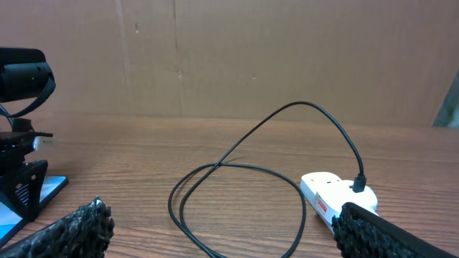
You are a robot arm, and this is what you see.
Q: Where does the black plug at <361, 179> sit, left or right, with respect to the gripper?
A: right
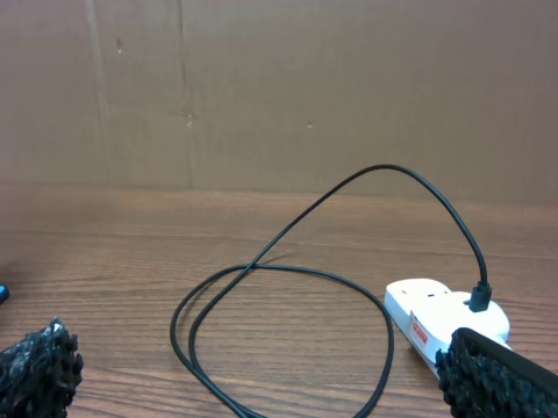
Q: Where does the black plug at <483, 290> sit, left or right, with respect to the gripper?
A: right
